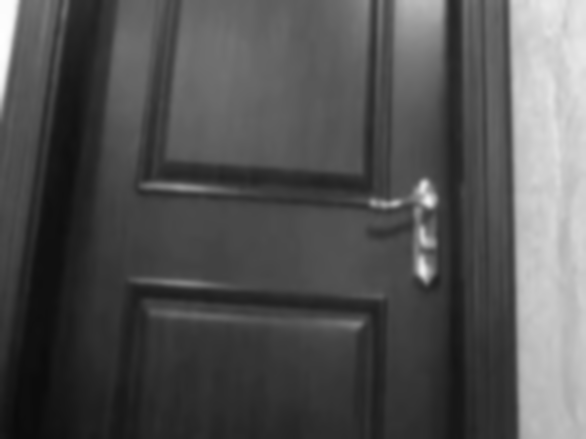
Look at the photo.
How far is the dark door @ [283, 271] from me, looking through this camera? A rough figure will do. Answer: roughly 1049 millimetres
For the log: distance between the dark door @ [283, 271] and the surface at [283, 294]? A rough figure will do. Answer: roughly 33 millimetres
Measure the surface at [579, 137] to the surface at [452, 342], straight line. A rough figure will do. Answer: roughly 333 millimetres
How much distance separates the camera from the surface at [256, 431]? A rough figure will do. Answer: roughly 975 millimetres
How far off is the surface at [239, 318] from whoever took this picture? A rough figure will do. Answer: roughly 1029 millimetres
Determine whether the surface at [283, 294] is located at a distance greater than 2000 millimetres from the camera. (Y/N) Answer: N
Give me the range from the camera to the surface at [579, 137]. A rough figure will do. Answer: roughly 987 millimetres
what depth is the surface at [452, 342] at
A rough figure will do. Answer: roughly 978 millimetres
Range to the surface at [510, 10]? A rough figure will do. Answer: roughly 1062 millimetres
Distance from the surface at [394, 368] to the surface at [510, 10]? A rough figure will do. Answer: roughly 513 millimetres
